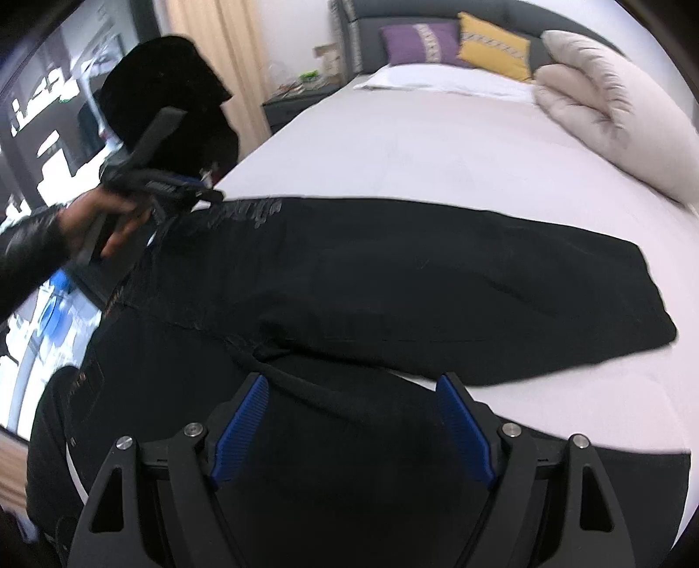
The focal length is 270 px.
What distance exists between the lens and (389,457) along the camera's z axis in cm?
14.3

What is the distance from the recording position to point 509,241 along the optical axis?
0.234 meters

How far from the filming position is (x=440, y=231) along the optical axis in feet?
0.830

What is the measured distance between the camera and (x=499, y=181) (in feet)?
1.034

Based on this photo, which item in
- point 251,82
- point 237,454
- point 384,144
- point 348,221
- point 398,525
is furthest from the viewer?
point 251,82

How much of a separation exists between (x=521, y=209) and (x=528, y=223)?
1.60 inches

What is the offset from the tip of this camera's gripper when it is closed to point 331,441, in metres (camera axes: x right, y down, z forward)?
(-0.012, 0.051, 0.024)

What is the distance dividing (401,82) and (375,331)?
3.625 feet

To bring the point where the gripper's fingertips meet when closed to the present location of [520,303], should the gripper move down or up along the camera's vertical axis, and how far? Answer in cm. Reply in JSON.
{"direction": "up", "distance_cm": 3.6}

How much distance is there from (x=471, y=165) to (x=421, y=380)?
347 mm

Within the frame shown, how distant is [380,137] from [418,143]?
0.081 m

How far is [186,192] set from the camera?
27.1 cm

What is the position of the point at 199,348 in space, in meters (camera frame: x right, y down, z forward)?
(-0.130, 0.040, 0.208)

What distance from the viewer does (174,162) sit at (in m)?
0.889

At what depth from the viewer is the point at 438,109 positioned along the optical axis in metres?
0.558

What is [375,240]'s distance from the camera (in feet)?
0.843

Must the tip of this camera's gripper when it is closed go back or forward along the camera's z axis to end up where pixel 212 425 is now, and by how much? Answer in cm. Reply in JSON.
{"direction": "back", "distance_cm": 5.3}

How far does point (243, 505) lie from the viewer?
0.131 meters

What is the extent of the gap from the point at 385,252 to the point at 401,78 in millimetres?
1049

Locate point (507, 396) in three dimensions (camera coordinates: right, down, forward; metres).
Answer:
(0.111, 0.066, 0.158)

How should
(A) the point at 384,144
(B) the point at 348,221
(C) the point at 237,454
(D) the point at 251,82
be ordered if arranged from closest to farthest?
(C) the point at 237,454 → (B) the point at 348,221 → (A) the point at 384,144 → (D) the point at 251,82

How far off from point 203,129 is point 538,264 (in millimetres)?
1302

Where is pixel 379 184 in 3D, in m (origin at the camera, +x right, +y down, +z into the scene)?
(0.041, -0.159, 0.339)

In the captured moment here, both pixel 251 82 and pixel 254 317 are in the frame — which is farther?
pixel 251 82

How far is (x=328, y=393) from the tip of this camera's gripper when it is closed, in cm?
4.7

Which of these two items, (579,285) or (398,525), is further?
(579,285)

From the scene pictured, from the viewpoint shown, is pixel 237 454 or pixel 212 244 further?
pixel 212 244
